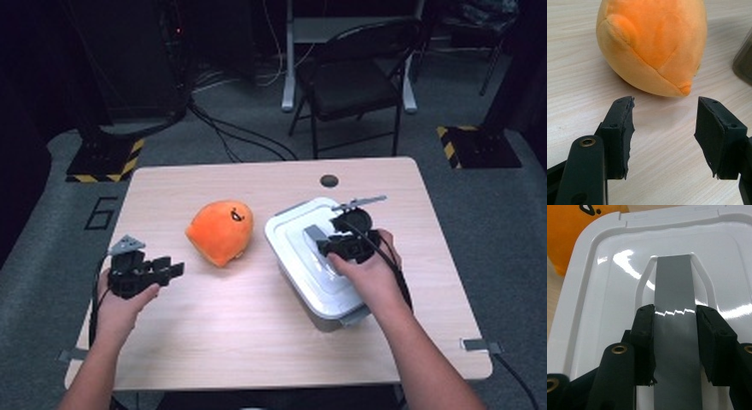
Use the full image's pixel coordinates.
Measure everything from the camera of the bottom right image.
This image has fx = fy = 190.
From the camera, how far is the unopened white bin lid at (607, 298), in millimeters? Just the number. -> 176
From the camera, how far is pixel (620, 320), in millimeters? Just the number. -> 164
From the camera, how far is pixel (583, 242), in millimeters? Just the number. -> 203
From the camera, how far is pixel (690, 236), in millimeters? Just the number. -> 185
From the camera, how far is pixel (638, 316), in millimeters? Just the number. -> 93
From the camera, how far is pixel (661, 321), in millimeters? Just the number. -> 107
